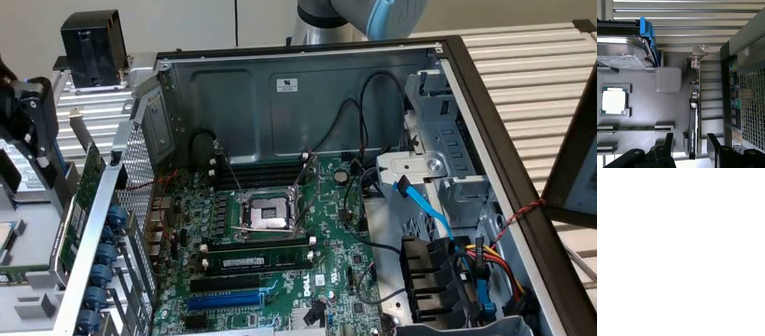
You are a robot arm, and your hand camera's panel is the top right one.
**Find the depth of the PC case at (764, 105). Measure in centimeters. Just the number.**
18.3

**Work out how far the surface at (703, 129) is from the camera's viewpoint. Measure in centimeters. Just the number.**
29.1

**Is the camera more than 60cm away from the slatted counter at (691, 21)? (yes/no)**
no

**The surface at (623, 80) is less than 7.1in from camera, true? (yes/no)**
no

